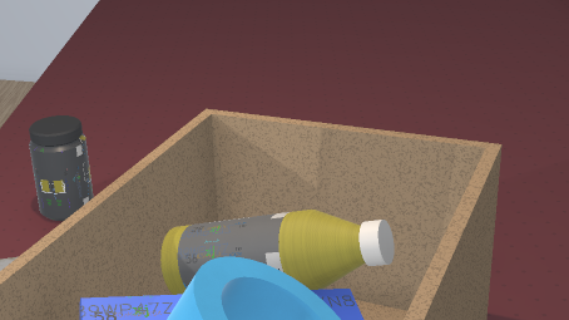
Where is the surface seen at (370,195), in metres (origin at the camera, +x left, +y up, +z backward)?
(-0.073, -0.030, -0.744)

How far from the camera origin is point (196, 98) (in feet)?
4.265

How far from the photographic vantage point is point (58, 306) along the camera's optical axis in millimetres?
583

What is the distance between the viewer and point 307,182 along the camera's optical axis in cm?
76.3

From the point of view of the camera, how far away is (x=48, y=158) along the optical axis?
91.3 cm

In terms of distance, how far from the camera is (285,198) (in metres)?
0.779

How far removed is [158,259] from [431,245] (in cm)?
23.2

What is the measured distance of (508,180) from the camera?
3.358 ft

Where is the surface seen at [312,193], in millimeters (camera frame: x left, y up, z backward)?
(-25, -30, -766)

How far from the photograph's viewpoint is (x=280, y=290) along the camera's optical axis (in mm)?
526

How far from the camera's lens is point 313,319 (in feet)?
1.714
